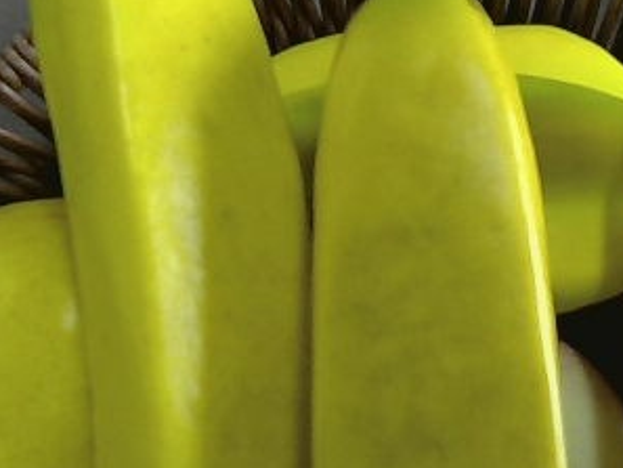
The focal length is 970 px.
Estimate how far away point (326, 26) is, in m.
0.230
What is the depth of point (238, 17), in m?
0.169
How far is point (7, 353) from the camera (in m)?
0.169
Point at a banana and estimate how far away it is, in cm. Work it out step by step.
Pixel: (439, 466)
Edge pixels: (314, 343), (553, 324)
Apparent size = √((553 − 314)² + (343 − 324)²) = 240 px
Physical size ≈ 3.6 cm
Distance = focal length × physical size ÷ apparent size = 970 × 3.6 ÷ 240 = 14.6 cm
